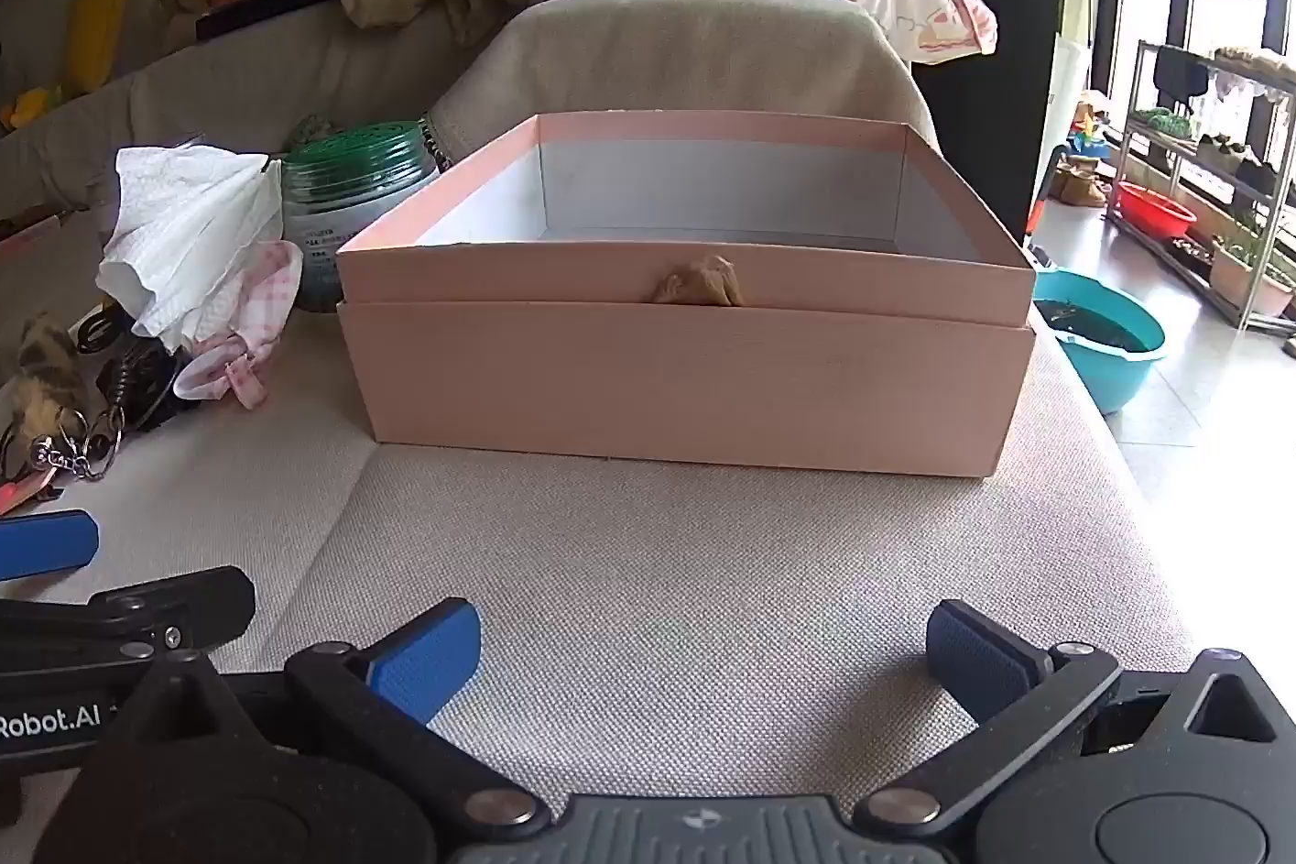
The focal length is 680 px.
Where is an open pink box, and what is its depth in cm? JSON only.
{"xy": [692, 384], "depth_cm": 18.4}
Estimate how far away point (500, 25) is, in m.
0.860
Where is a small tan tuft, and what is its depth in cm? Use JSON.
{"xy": [697, 279], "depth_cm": 16.6}
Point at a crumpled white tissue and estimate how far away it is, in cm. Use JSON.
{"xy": [190, 227], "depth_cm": 21.3}
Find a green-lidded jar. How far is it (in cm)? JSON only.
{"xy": [346, 209], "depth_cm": 23.4}
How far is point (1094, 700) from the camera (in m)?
0.072
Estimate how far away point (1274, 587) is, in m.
0.806
